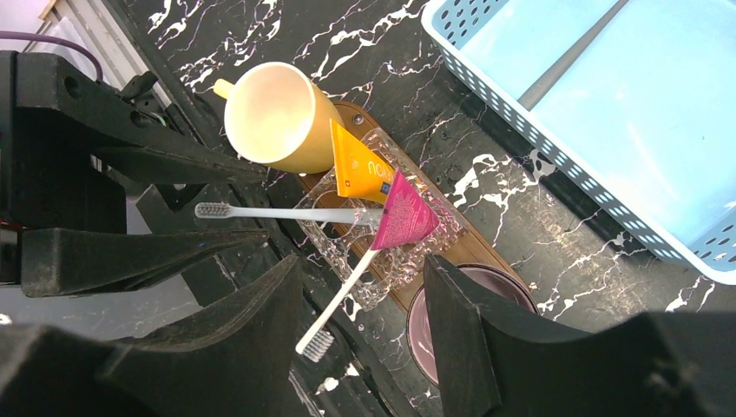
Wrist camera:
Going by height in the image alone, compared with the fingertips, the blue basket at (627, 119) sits higher.
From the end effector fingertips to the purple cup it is 0.137 meters.
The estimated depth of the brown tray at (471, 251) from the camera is 0.337 meters.
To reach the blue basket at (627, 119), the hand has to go right.
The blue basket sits 0.326 meters from the camera.
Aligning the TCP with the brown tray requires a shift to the right.
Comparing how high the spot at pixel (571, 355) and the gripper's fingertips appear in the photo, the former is lower.
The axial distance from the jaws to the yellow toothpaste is 0.091 meters.
